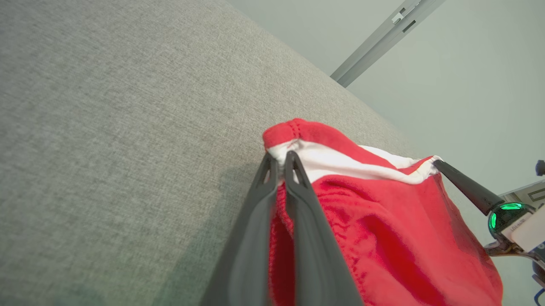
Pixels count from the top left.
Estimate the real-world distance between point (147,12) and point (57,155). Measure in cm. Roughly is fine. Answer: about 13 centimeters
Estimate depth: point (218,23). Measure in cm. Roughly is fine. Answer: about 21 centimeters
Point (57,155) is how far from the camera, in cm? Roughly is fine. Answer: about 8 centimeters
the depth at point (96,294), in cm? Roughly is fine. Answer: about 7 centimeters
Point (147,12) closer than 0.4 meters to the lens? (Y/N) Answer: Y
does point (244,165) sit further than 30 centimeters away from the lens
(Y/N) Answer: N
